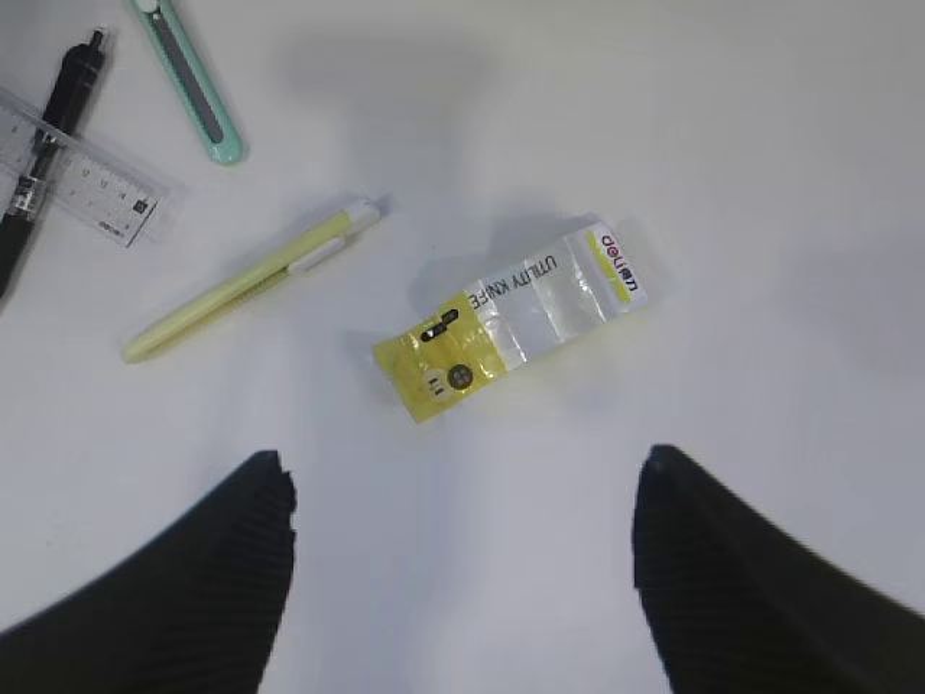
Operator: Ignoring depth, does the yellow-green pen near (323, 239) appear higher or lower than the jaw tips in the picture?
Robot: In the picture, the yellow-green pen near (323, 239) appears higher than the jaw tips.
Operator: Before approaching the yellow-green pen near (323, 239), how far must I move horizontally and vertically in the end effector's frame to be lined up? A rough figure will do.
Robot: To line the gripper up with the yellow-green pen near (323, 239) in its own frame, it should move 56 mm to the left and 23 mm down.
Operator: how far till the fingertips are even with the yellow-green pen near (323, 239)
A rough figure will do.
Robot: Looks like 199 mm.
